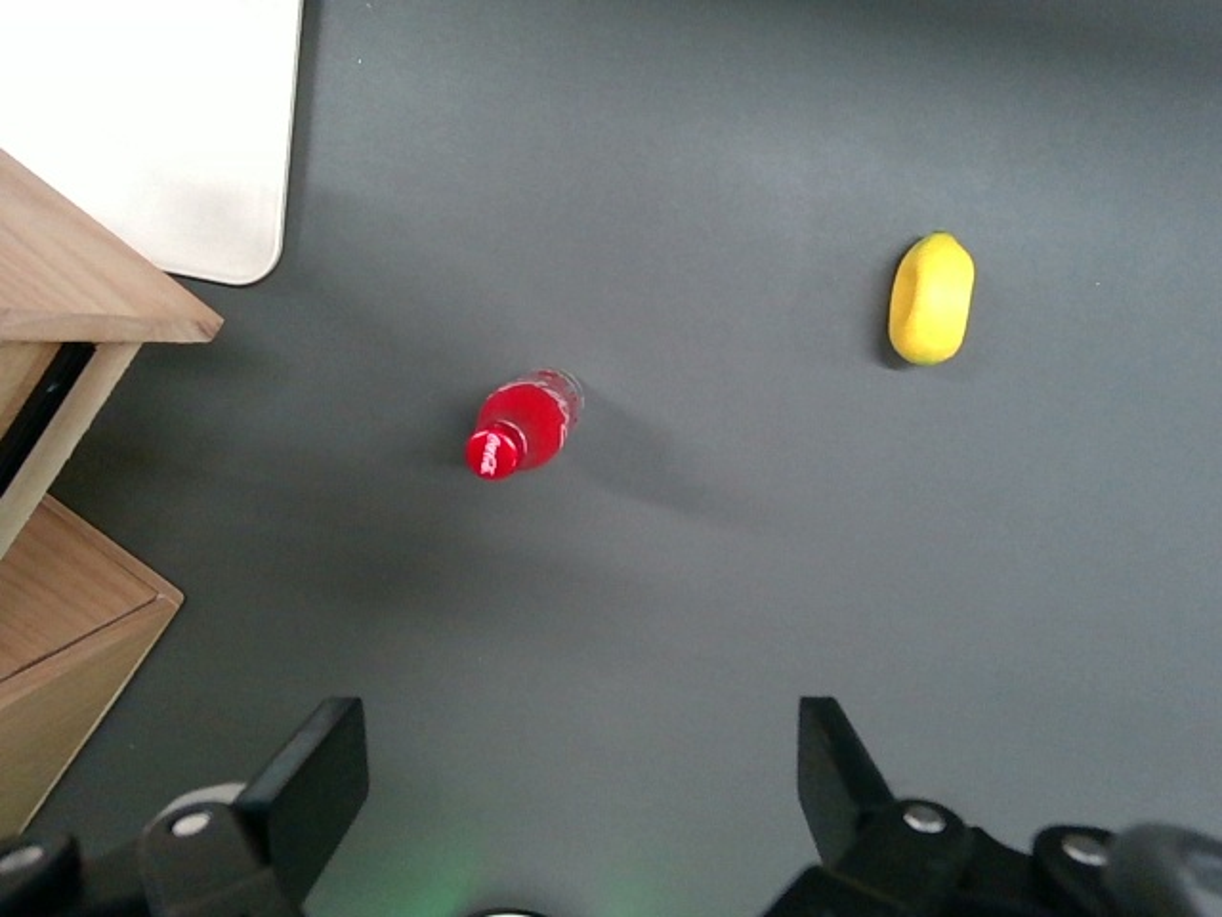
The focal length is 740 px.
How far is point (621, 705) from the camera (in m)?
0.596
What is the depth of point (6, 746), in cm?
47.1
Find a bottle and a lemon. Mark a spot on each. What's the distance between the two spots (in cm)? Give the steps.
Bottle: at (527, 419), depth: about 39.7 cm
Lemon: at (930, 295), depth: about 46.8 cm
Gap across the image: about 26.2 cm
Depth gap = 46.8 - 39.7 = 7.1 cm
Total distance = sqrt(gap across the image^2 + depth gap^2) = sqrt(26.2^2 + 7.1^2) = 27.1 cm
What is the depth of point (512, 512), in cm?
56.7
